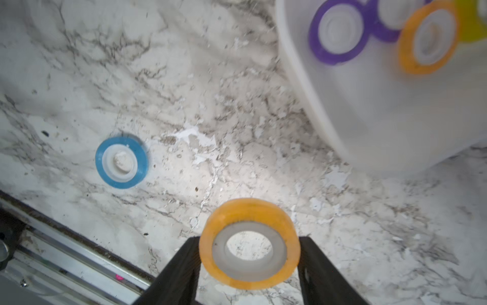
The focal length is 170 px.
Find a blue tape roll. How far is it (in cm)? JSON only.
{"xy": [101, 164], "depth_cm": 18.5}
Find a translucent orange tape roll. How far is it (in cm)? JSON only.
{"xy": [247, 211], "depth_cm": 7.8}
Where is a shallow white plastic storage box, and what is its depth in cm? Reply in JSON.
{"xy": [368, 118], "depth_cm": 17.3}
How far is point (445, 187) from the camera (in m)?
0.18
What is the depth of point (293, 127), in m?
0.18
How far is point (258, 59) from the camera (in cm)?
17.1
